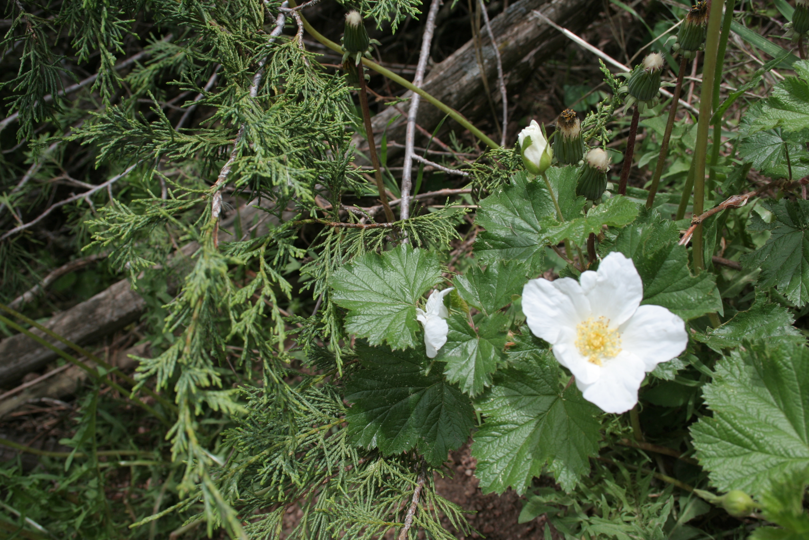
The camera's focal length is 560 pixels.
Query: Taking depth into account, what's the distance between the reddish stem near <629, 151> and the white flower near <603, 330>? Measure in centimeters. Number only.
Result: 7.7
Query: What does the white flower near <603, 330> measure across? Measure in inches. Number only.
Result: 1.9
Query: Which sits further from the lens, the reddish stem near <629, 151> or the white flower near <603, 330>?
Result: reddish stem
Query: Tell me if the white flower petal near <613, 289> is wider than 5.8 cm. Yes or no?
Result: No
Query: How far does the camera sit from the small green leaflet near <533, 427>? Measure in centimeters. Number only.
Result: 19.5
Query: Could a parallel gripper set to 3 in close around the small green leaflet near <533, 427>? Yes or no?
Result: Yes
